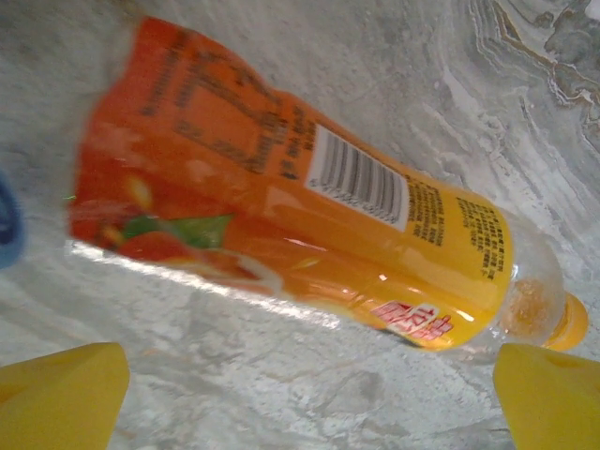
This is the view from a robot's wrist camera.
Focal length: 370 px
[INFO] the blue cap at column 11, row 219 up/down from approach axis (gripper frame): Up 3.0 centimeters.
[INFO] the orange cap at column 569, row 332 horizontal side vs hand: Right.
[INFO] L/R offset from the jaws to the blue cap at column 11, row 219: Left 8.3 centimeters.
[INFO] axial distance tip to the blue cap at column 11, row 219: 2.2 centimeters.
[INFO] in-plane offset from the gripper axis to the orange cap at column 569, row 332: Right 11.0 centimeters / down 3.5 centimeters.
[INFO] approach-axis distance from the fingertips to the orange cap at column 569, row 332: 5.2 centimeters.
